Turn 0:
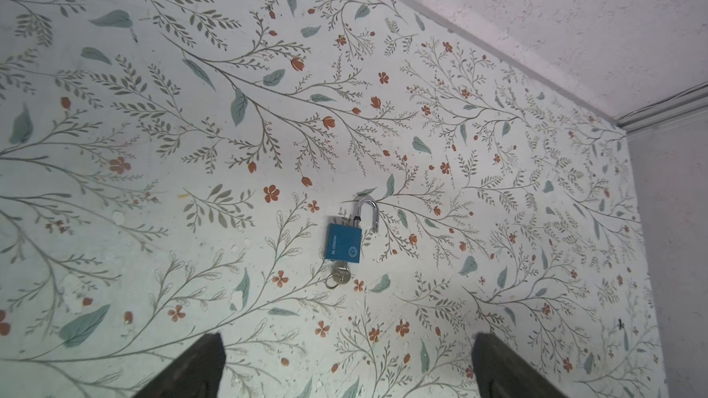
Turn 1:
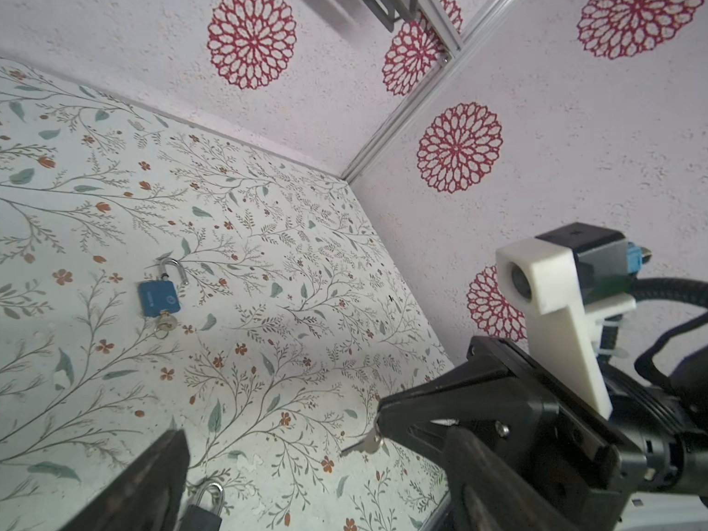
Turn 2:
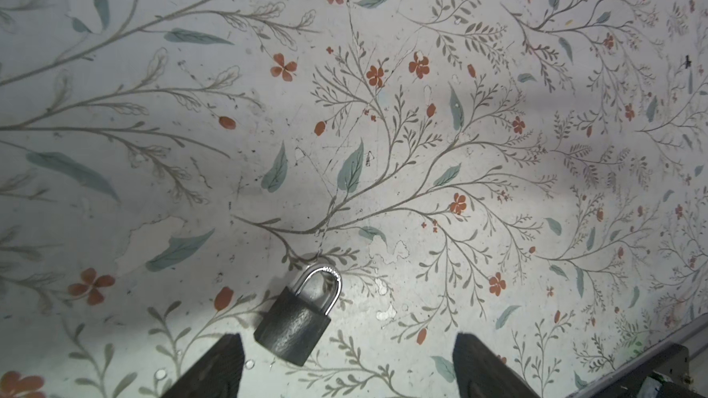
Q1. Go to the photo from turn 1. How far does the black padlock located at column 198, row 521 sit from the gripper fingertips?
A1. 24.5 centimeters

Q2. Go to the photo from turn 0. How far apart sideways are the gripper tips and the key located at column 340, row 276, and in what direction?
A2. 0.6 centimeters left

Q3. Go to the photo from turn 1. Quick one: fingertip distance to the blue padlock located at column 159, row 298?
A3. 30.6 centimeters

